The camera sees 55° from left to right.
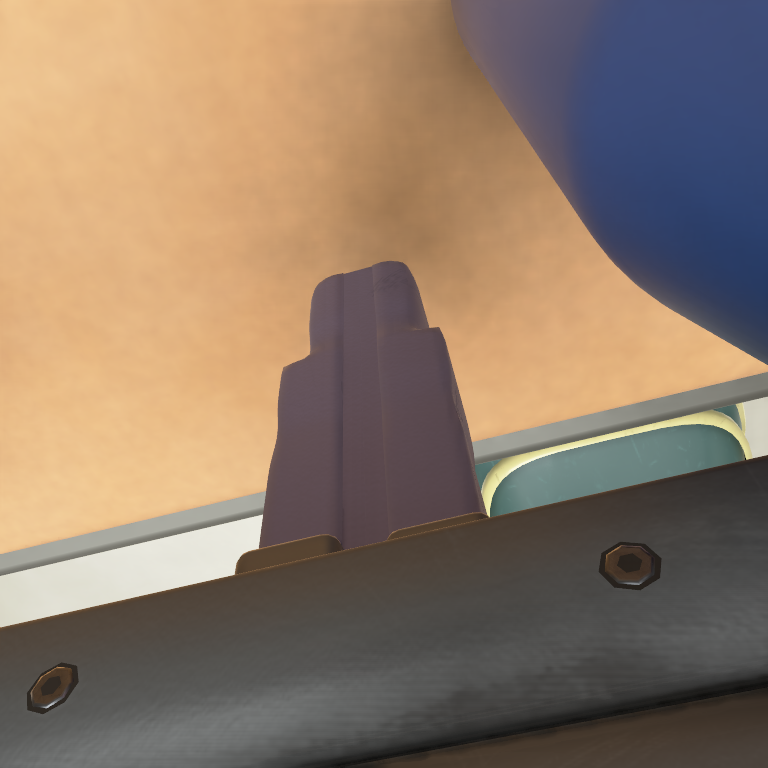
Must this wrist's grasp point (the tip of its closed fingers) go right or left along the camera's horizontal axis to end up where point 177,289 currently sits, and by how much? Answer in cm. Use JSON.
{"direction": "left", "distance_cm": 4.7}

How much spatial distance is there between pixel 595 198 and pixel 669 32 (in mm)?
15

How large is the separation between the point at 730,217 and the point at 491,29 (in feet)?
0.211

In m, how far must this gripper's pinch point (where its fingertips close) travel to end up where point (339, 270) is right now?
0.028

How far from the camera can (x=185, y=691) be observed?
60mm

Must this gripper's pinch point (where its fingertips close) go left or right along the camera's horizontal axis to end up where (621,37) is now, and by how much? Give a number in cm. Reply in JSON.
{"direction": "right", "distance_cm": 2.1}

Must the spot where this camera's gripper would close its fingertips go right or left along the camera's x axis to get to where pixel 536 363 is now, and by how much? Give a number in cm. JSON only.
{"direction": "right", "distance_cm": 4.3}

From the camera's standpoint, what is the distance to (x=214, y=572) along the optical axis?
1.405 meters

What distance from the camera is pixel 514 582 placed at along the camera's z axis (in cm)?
6.0

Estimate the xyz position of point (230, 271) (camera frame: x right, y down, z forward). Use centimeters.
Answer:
(-3.6, -2.7, 17.5)

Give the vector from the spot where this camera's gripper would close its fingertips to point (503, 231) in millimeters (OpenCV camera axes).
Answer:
(30, -20, 20)

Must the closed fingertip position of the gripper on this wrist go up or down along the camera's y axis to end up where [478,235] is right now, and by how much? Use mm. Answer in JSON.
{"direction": "up", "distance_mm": 19}

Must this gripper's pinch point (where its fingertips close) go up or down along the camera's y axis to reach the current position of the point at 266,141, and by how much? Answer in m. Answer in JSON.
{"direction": "up", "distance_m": 0.037}

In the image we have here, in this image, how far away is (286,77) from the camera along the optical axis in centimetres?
15.1

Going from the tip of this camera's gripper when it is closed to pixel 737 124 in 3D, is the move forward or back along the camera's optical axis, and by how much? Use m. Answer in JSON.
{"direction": "back", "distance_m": 0.107}

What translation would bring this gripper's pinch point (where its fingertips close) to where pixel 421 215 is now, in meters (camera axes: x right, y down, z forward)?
(0.011, -0.023, 0.017)

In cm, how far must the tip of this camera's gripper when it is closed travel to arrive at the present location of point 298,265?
3.2

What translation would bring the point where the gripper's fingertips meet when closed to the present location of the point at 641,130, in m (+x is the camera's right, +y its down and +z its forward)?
(0.021, -0.003, -0.098)

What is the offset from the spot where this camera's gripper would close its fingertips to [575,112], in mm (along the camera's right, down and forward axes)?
(19, -8, -89)

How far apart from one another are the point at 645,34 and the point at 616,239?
17mm
